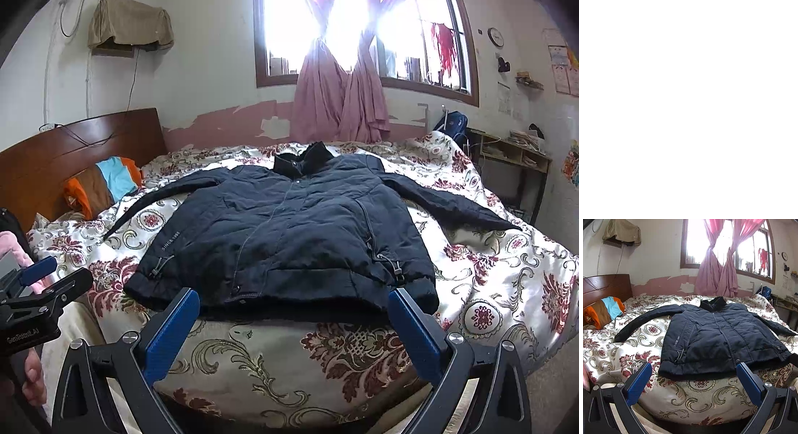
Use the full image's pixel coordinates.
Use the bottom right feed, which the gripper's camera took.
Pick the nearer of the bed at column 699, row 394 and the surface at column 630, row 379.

the surface at column 630, row 379

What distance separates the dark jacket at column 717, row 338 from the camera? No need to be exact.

~34 centimetres

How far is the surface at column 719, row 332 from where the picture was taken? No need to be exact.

~40 centimetres

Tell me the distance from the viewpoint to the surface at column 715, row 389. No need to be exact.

~25 centimetres

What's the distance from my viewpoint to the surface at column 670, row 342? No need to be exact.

~35 centimetres

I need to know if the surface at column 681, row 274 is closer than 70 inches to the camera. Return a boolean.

true

